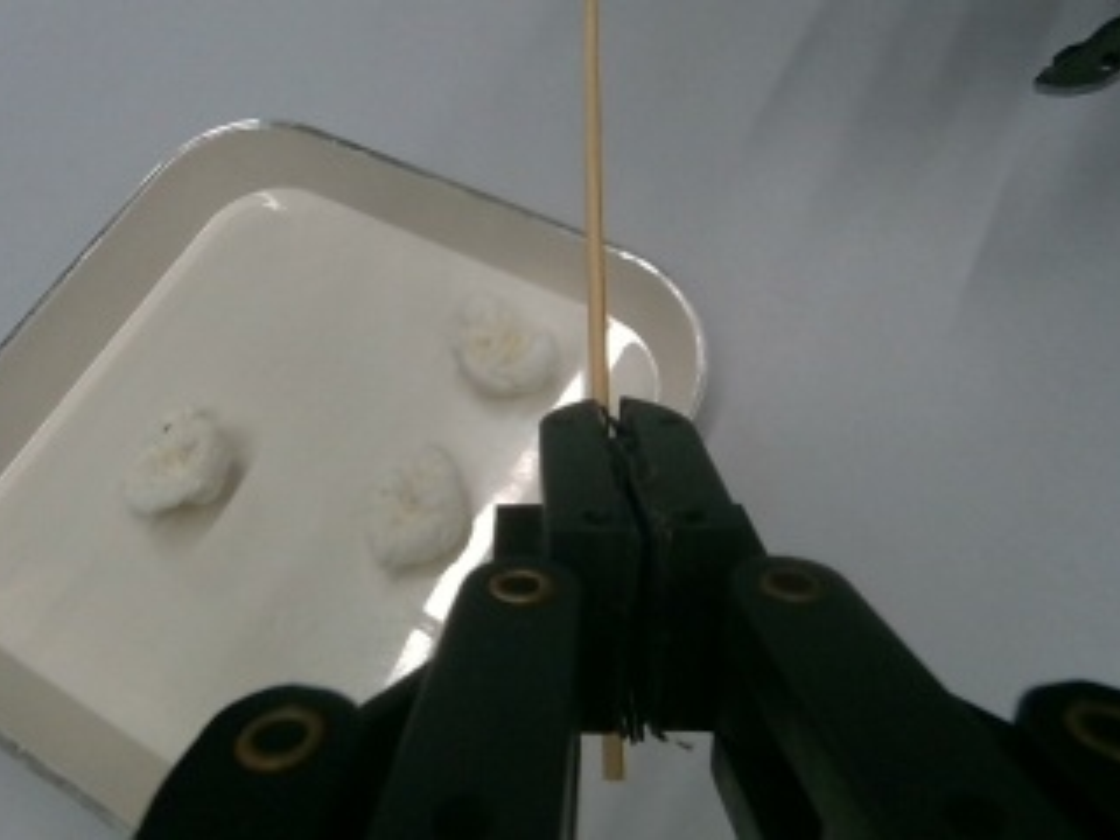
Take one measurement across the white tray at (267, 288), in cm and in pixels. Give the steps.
Real span: about 15.0 cm
Edges: (18, 754), (442, 183)
Span in pixels = sqrt((442 - 18)^2 + (754 - 183)^2) = 711 px
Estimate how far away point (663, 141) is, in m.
0.21
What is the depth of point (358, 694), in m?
0.16
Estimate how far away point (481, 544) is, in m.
0.17
